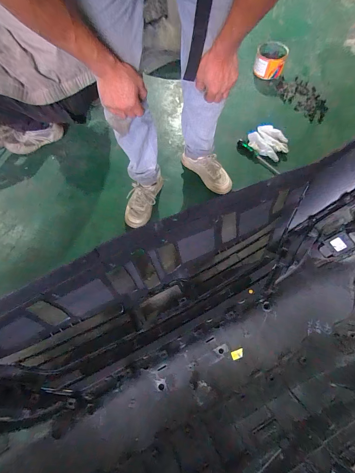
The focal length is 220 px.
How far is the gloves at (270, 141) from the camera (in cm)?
105.4
